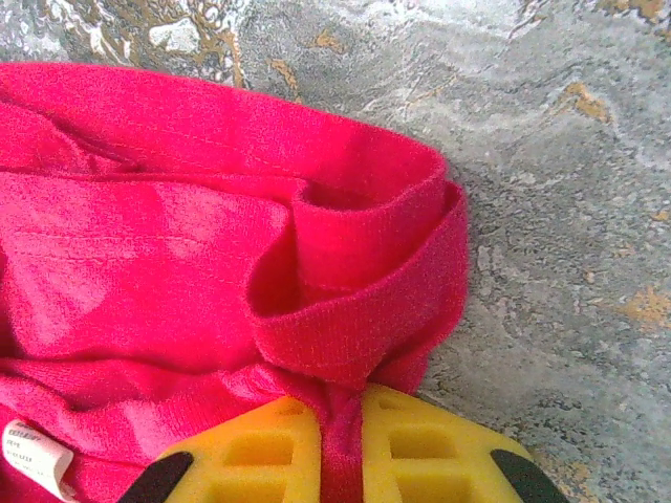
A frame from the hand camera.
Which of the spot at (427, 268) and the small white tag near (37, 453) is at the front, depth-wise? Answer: the spot at (427, 268)
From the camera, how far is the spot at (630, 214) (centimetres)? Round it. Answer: 7 cm
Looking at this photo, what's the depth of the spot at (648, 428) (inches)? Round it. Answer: 3 in
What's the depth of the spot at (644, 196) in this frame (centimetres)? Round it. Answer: 7 cm
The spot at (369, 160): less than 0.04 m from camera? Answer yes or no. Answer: no
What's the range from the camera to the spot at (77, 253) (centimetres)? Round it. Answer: 10 cm
